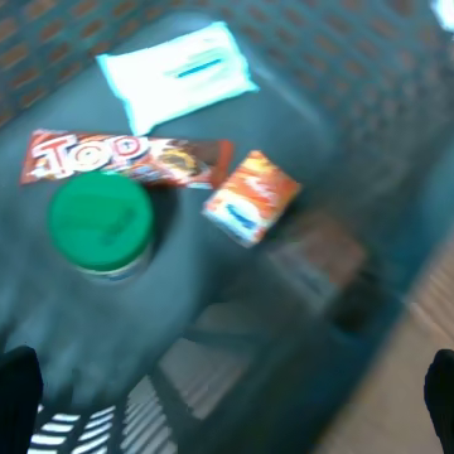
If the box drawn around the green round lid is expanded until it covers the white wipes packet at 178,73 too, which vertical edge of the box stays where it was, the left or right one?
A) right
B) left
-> B
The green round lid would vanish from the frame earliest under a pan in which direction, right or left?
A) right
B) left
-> A
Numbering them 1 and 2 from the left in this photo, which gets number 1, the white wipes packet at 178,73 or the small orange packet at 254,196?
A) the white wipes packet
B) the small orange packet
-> A
